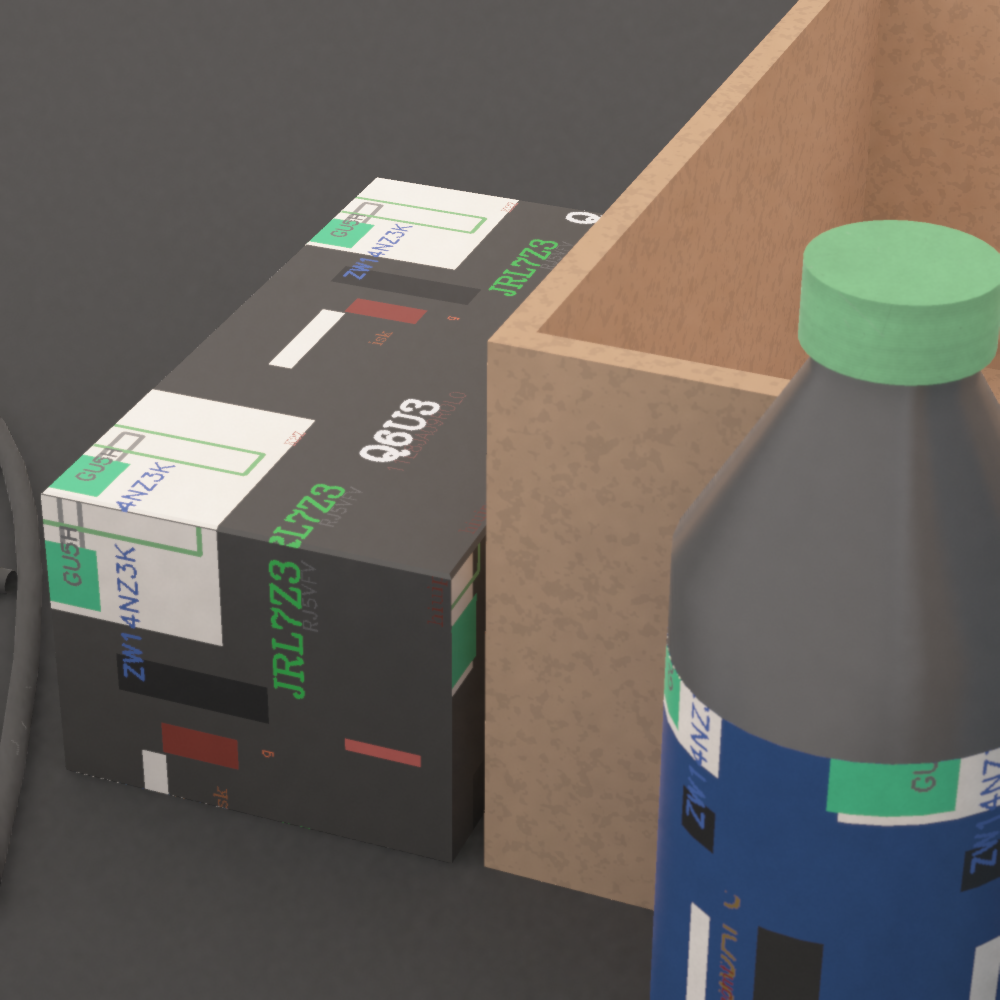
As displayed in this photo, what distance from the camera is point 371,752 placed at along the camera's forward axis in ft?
1.762

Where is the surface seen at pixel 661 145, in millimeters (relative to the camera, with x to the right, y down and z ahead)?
(53, -116, 873)

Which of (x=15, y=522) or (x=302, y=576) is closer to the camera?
(x=302, y=576)

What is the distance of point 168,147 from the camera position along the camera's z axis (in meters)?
0.869

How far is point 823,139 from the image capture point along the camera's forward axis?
0.664 metres

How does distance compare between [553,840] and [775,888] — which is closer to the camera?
[775,888]

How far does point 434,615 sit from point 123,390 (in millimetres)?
232

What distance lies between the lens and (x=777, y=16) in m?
0.980

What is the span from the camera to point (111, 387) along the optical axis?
0.724 m

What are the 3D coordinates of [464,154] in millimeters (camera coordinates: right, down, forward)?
(-12, -112, 865)

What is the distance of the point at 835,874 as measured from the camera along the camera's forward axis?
41.5cm

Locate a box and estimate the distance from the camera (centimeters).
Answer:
(307, 534), 52.2 centimeters

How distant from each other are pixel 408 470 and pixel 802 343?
158 millimetres

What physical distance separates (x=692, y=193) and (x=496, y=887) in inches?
5.97

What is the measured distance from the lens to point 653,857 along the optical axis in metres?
0.526

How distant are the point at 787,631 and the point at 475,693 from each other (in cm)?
14.7

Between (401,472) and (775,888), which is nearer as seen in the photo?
(775,888)

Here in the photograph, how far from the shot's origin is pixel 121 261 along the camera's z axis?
2.602 feet
